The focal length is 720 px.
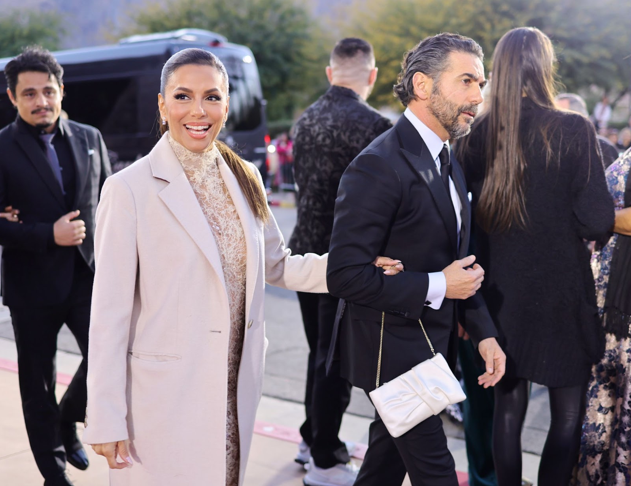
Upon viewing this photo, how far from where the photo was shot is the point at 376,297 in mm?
2232

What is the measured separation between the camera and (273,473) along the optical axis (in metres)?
3.65

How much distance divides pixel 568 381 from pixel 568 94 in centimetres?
305

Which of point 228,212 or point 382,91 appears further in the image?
point 382,91

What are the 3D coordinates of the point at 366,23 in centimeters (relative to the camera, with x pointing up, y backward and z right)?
(1011, -3316, 235)

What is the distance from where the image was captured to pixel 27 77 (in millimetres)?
3246

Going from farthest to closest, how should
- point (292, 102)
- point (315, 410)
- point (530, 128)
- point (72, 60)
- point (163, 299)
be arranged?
point (292, 102) > point (72, 60) > point (315, 410) > point (530, 128) > point (163, 299)

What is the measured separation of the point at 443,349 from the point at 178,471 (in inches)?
36.7

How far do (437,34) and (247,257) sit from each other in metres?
0.94

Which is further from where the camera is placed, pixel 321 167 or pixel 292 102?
pixel 292 102

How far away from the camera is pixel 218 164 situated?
241 cm

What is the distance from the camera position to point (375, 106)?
3145 cm

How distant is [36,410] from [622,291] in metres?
2.62

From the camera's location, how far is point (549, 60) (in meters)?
2.91

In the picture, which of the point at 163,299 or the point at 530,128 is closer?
the point at 163,299

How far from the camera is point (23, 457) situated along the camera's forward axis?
3810 millimetres

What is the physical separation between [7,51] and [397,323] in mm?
43086

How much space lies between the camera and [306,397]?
3787mm

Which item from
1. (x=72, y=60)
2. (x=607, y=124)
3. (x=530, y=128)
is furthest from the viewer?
(x=607, y=124)

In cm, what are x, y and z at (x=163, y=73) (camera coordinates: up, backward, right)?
(55, -232, -49)

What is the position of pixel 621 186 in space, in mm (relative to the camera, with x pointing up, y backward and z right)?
(236, -3010, 1276)

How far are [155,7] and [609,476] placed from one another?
37190mm

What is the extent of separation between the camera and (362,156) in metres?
2.29
